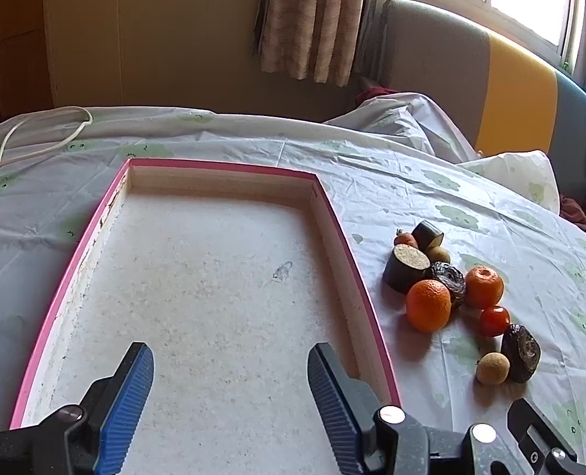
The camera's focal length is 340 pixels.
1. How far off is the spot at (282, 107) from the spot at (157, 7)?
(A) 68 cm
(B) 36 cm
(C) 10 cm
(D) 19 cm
(A) 68 cm
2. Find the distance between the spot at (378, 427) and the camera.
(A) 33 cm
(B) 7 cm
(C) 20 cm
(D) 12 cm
(B) 7 cm
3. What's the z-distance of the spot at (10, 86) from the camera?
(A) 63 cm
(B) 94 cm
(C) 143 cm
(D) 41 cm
(B) 94 cm
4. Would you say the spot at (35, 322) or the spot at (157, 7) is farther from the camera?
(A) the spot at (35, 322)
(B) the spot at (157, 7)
(B) the spot at (157, 7)
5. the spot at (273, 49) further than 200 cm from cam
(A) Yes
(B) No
(B) No
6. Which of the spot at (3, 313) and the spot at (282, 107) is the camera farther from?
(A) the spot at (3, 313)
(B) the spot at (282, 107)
(B) the spot at (282, 107)
